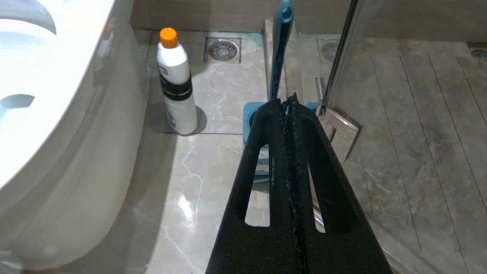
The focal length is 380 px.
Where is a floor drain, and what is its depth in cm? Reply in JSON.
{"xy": [222, 48], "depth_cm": 107.2}
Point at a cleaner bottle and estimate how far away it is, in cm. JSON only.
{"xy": [171, 54], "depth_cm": 72.2}
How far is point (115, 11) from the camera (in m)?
0.541
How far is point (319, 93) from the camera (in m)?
0.575
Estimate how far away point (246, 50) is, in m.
1.054
